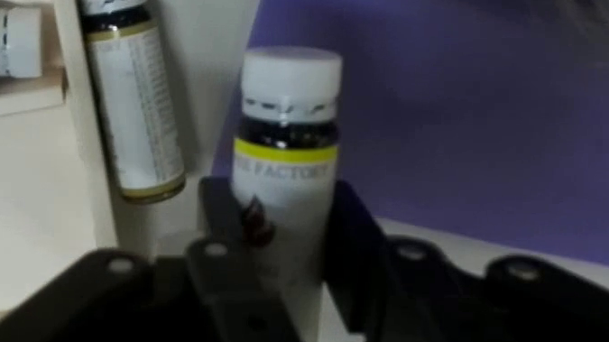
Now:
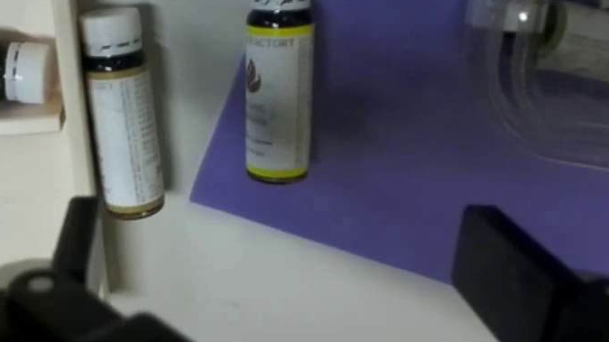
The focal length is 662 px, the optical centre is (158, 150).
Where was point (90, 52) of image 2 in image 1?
[91, 10]
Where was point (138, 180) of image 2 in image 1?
[157, 155]
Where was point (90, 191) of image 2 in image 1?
[102, 174]
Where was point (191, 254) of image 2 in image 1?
hidden
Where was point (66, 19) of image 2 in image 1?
out of view
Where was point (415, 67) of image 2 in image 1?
[445, 0]
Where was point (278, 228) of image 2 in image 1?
hidden
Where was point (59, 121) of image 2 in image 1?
[62, 92]
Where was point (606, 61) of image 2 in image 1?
out of view
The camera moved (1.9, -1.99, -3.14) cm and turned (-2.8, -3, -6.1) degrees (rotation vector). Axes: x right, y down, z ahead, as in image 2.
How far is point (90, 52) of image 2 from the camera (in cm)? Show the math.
Match in image 1: (91, 10)
Lens distortion: small
With the camera's turn undone = (91, 10) rotated by (2.8, 3, 6.1) degrees = (142, -28)
Parallax in y = -28 - 52 = -80 px
Pixels from centre = -28 - 150 = -178 px
Depth = (focal length * move down - pixels from centre * move ahead) / parallax = (662 * (-1.99) - (-178) * (-3.14)) / (-80) = (-1317.38 - 558.92) / (-80) = -1876.3 / (-80) = 23.5 cm
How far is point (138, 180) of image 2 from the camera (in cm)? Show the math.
Match in image 1: (157, 155)
Lens distortion: small
With the camera's turn undone = (157, 155) rotated by (2.8, 3, 6.1) degrees = (193, 124)
Parallax in y = 124 - 180 = -56 px
Pixels from centre = 124 - 150 = -26 px
Depth = (focal length * move down - pixels from centre * move ahead) / parallax = (662 * (-1.99) - (-26) * (-3.14)) / (-56) = (-1317.38 - 81.64) / (-56) = -1399.02 / (-56) = 25.0 cm
